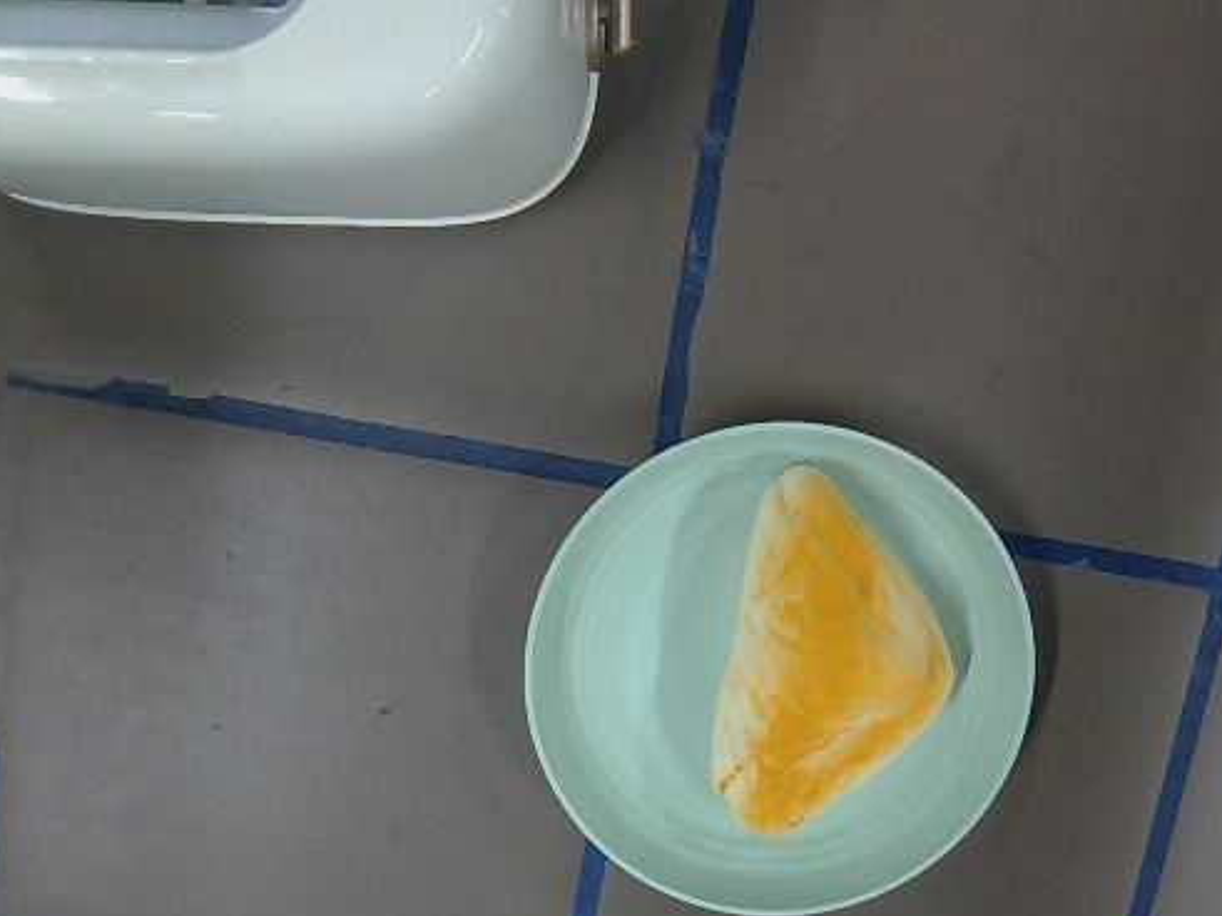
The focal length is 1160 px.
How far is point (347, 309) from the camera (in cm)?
43.7
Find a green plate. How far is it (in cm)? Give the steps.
Location: (630, 630)
Endpoints: (526, 669), (1034, 669)
Size in pixels = 1034 - 526 = 508 px
Actual size: about 20.0 cm
Distance from the camera = focal length * actual size / size in pixels = 1160 * 20.0 / 508 = 45.7 cm
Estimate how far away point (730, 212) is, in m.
0.440
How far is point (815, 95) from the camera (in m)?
0.435
